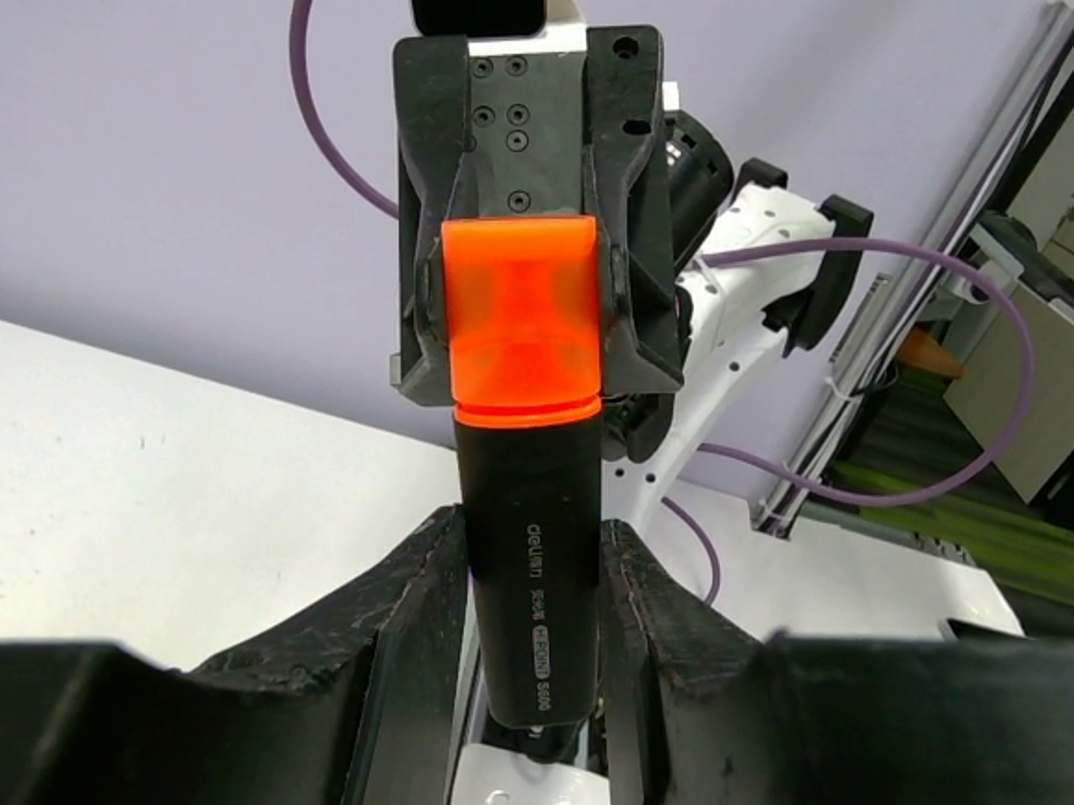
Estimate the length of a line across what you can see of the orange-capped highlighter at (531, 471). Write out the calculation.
Physical size ≈ 2.6 cm
Edges: (461, 474), (600, 469)
Size in the image = √((600 − 461)² + (474 − 469)²) = 139 px
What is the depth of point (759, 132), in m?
0.633
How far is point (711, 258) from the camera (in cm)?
40.3
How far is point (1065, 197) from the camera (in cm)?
312.3
